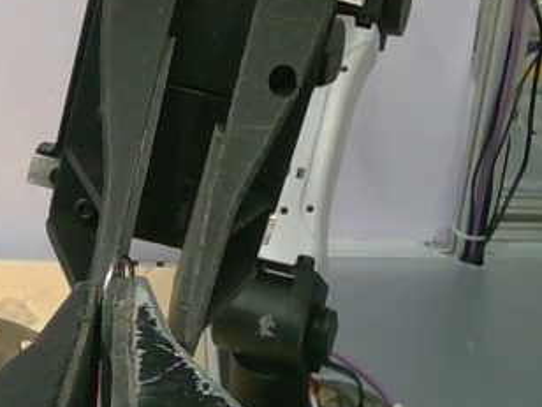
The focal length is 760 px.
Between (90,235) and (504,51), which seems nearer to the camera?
(90,235)

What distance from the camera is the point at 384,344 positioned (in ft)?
2.399

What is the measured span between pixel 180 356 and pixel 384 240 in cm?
80.7

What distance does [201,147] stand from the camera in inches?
8.52

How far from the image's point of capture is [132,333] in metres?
0.111

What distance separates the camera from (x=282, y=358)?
52.9 cm

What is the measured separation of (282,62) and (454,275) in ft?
2.276

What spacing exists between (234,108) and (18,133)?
659 millimetres

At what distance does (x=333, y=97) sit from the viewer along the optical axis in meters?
0.557

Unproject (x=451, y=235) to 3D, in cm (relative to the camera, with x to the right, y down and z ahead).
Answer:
(19.7, 3.4, 89.3)

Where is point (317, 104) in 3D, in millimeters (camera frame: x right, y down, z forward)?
(31, -71, 553)

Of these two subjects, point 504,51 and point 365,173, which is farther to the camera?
point 365,173

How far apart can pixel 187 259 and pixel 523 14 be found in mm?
681

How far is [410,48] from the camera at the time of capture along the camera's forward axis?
804 millimetres

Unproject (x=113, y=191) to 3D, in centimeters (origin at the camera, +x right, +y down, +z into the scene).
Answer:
(-3.7, -0.3, 17.5)

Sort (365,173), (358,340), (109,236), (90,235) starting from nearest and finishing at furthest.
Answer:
(109,236) → (90,235) → (358,340) → (365,173)

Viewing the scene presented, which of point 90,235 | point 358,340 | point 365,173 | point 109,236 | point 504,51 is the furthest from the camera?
point 365,173

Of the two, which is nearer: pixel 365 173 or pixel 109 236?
pixel 109 236

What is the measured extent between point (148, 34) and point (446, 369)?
58.0cm

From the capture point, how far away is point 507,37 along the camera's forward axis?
78.4 centimetres

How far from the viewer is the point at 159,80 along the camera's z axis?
0.188 meters

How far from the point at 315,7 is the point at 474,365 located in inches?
22.62

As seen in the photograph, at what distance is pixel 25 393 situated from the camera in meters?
0.086
